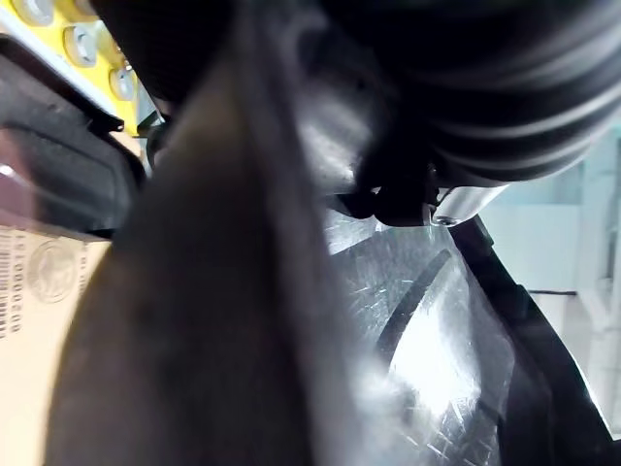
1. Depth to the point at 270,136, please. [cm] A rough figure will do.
6 cm
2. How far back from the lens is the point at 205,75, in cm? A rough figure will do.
6 cm
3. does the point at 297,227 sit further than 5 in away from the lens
no
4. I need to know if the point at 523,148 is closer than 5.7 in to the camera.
yes
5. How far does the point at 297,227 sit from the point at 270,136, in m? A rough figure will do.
0.02 m
